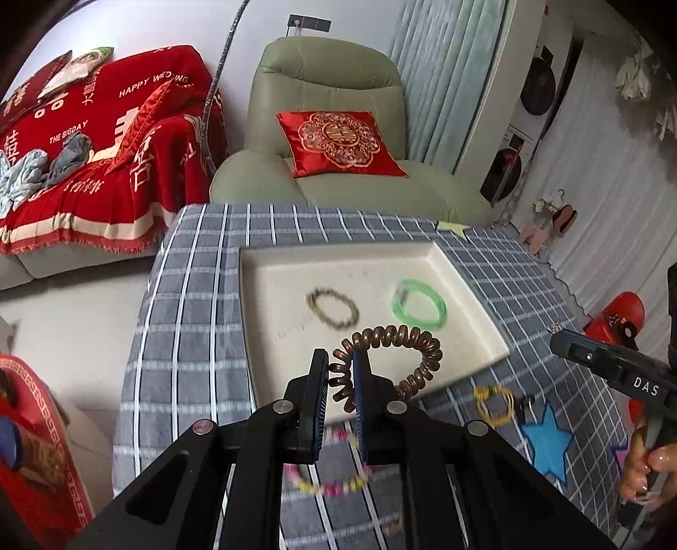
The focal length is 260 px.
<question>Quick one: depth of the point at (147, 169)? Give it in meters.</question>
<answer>0.550 meters or so.</answer>
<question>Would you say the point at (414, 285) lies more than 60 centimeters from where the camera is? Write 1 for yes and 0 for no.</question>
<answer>0</answer>
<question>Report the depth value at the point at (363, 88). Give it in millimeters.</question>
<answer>The camera is 974 millimeters from the point at (363, 88).</answer>
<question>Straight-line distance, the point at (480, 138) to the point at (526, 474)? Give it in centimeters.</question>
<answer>It comes to 143.3 centimeters.</answer>
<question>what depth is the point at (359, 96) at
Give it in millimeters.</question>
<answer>978 millimeters from the camera.</answer>
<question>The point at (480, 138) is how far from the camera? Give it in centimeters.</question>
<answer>It's 102.4 centimeters away.</answer>
